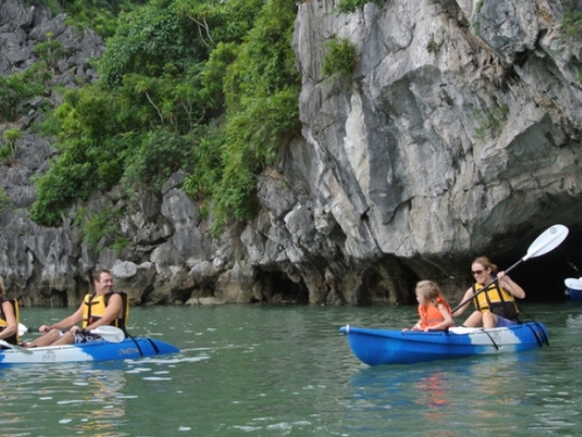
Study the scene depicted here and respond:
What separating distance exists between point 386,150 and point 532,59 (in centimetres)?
560

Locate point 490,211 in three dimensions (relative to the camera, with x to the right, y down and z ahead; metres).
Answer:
(4.54, -0.17, 21.07)

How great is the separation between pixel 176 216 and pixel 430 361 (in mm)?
21098

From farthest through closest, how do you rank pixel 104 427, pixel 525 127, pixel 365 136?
pixel 365 136 → pixel 525 127 → pixel 104 427

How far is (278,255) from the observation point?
28449 millimetres

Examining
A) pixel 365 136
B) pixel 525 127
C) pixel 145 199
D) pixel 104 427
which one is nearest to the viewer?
pixel 104 427

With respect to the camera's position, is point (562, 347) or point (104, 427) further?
point (562, 347)

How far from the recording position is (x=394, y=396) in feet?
29.2

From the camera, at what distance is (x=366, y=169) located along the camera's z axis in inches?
883

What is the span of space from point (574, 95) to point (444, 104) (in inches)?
143

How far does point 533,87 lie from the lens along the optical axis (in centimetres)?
1773

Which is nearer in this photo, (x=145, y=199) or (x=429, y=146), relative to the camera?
(x=429, y=146)

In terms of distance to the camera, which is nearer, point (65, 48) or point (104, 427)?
point (104, 427)

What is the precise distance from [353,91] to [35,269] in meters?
17.4

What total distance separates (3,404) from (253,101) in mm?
18453

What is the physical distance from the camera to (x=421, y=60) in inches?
780

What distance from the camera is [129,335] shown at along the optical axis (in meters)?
13.3

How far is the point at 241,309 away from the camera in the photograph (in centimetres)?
2657

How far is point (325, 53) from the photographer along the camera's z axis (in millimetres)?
22749

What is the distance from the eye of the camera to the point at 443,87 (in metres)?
19.8

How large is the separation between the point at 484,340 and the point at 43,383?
5653mm

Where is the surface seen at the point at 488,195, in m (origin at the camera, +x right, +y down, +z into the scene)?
(4.46, -0.53, 20.89)

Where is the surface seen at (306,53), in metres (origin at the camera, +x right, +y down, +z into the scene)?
(0.39, -4.19, 23.34)
